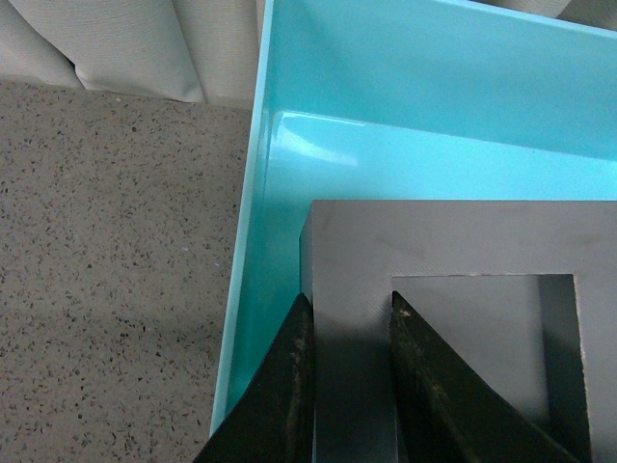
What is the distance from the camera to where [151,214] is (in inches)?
9.57

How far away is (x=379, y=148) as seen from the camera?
11.34 inches

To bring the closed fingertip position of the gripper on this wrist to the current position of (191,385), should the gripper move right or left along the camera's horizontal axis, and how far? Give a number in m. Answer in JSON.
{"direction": "left", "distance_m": 0.075}

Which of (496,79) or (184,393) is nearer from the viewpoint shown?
(184,393)

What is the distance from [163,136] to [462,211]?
0.23m

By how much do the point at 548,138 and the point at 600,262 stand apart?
0.24 meters

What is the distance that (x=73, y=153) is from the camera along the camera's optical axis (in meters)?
0.25

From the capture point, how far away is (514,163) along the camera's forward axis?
0.30 meters

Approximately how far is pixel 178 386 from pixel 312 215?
16.1 cm

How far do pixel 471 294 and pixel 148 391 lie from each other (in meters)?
0.18

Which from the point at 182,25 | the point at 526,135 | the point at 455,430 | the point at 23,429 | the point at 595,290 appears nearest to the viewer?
the point at 455,430

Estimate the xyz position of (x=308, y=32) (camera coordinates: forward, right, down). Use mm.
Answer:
(216, 0, -116)

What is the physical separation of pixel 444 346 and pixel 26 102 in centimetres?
30.3

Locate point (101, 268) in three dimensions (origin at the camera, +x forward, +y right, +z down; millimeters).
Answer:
(226, -122, 19)

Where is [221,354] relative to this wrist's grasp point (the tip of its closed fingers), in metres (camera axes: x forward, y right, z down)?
(0.024, -0.039, 0.020)

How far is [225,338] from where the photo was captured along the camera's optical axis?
128 mm

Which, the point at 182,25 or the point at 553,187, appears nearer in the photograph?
the point at 182,25

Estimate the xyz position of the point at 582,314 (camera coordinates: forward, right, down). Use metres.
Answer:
(0.097, 0.070, 0.020)

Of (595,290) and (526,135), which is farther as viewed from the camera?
(526,135)

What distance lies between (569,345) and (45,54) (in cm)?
30.3

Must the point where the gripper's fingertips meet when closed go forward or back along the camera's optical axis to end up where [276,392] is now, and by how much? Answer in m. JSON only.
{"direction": "back", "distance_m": 0.035}

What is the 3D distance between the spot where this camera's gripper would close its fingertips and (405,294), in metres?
0.02

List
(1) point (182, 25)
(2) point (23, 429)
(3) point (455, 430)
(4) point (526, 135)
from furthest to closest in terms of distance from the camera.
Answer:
1. (4) point (526, 135)
2. (1) point (182, 25)
3. (2) point (23, 429)
4. (3) point (455, 430)

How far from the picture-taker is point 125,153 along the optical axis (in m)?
0.26

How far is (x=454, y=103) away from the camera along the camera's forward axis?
267 millimetres

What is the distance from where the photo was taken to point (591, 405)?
93 mm

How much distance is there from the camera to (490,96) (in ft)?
0.84
